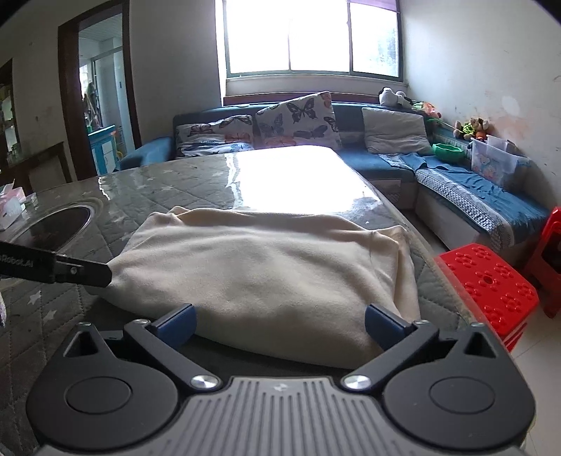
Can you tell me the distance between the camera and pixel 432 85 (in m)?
1.921

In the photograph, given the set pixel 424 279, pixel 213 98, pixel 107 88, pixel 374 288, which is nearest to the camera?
pixel 374 288

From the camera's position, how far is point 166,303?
0.550 feet

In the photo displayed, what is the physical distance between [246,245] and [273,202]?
0.141m

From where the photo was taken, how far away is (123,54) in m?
1.451

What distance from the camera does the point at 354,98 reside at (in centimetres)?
221.6

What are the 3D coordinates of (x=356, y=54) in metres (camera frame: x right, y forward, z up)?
(0.846, 2.259, 2.129)

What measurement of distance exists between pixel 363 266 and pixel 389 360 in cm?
13.3

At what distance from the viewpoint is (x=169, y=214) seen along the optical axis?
0.902ft

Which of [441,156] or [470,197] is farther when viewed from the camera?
[441,156]

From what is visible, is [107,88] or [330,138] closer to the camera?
[330,138]

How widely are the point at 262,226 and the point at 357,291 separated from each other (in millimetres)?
120

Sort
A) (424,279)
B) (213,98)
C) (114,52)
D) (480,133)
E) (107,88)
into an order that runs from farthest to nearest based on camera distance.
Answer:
(107,88), (114,52), (213,98), (480,133), (424,279)

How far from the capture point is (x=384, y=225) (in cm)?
28.6

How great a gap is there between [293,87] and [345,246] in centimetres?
267.9

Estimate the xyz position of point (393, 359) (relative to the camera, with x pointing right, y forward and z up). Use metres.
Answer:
(0.032, 0.064, -0.033)

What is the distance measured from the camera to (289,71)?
235.1cm

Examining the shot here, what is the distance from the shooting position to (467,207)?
1.063 m

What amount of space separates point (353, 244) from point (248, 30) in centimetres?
293.9

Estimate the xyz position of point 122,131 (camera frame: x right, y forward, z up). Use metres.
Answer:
(-2.604, 3.393, 1.849)

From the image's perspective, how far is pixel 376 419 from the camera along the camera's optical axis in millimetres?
44

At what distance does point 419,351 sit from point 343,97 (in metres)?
2.662
